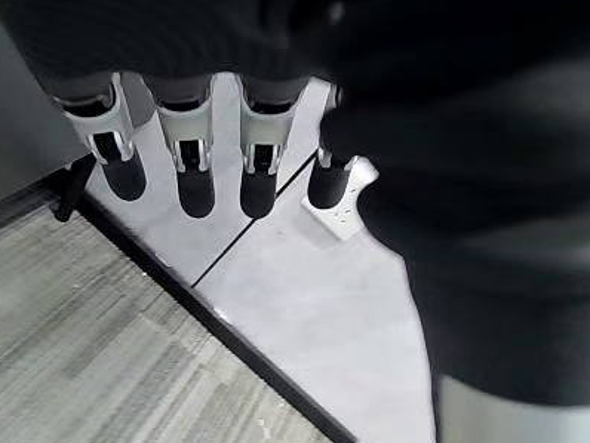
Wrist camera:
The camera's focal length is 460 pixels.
Estimate depth: the spot at (315, 246).
1) 25.6 inches
2) 14.0 inches
3) 7.7 inches
1
Estimate depth: the spot at (67, 156).
1) 19.1 inches
2) 29.1 inches
1
Estimate depth: the spot at (108, 51).
1) 2.9 inches
2) 1.5 inches
1
Estimate depth: the spot at (54, 9).
1) 4.4 inches
2) 2.6 inches
2
Estimate depth: the spot at (175, 279).
1) 30.5 inches
2) 52.5 inches
3) 90.3 inches
1
Estimate depth: the spot at (412, 123).
1) 2.3 inches
2) 1.1 inches
1
Depth of the spot at (86, 409) from the viewer?
1) 22.9 inches
2) 5.0 inches
3) 2.3 inches
4) 10.7 inches
1
what's the real distance the spot at (175, 279) to the spot at (315, 246)
1) 19.8 inches
2) 10.8 inches
2
